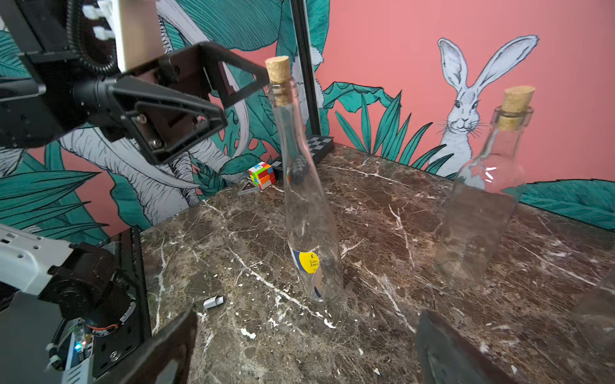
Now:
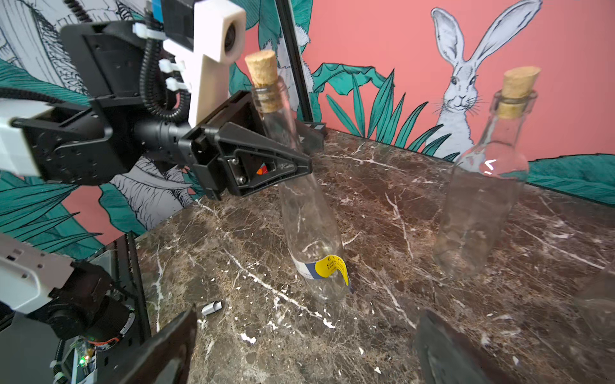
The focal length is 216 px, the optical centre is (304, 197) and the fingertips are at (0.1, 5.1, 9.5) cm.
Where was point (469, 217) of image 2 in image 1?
[469, 231]
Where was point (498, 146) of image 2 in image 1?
[497, 158]
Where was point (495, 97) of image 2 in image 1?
[495, 111]
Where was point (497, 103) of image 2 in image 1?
[497, 116]
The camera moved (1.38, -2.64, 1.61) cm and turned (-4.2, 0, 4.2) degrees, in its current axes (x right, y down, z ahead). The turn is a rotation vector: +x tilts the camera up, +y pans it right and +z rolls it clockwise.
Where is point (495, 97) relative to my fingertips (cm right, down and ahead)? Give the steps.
In image 1: (495, 111)
Lens distortion: small
Without the rotation = (495, 111) rotated by (4.2, 0, -4.2) degrees = (494, 78)
Disparity in y = 78 - 97 = -19 px
Pixels from centre = 78 - 197 = -119 px
Depth = (focal length * move down - pixels from centre * move ahead) / disparity = (216 * (-2.64) - (-119) * 1.61) / (-19) = (-570.24 - (-191.59)) / (-19) = -378.65 / (-19) = 19.9 cm
Right of the camera: about 17.6 cm
Down from the camera: about -8.7 cm
Offset = (right, down, depth) - fingertips = (17.6, -8.7, 19.9) - (0.1, 5.1, 9.5) = (17.5, -13.8, 10.4) cm
If I closed now, would that point be between the fingertips? no
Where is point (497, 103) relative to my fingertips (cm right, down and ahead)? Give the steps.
In image 1: (497, 116)
Lens distortion: small
Without the rotation = (497, 116) rotated by (4.2, 0, -4.2) degrees = (496, 83)
Disparity in y = 83 - 103 = -20 px
Pixels from centre = 83 - 197 = -114 px
Depth = (focal length * move down - pixels from centre * move ahead) / disparity = (216 * (-2.64) - (-114) * 1.61) / (-20) = (-570.24 - (-183.54)) / (-20) = -386.7 / (-20) = 19.3 cm
Right of the camera: about 17.3 cm
Down from the camera: about -7.9 cm
Offset = (right, down, depth) - fingertips = (17.3, -7.9, 19.3) - (0.1, 5.1, 9.5) = (17.2, -13.0, 9.8) cm
If I closed now, would that point be between the fingertips? no
